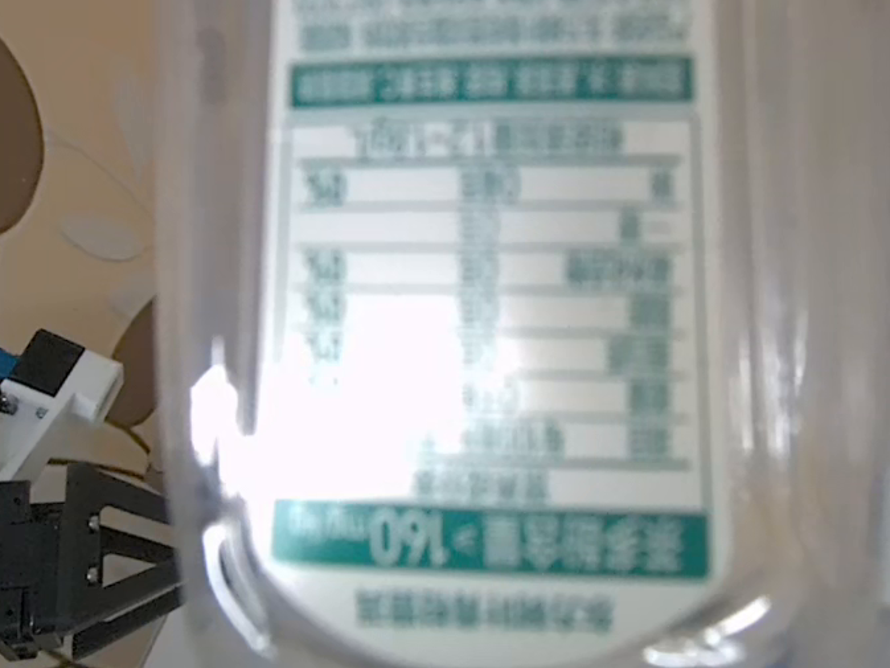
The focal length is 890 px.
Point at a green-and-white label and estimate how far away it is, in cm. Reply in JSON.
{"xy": [480, 475], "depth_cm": 7.2}
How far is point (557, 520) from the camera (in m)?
0.071
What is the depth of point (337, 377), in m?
0.073
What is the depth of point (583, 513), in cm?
7.1
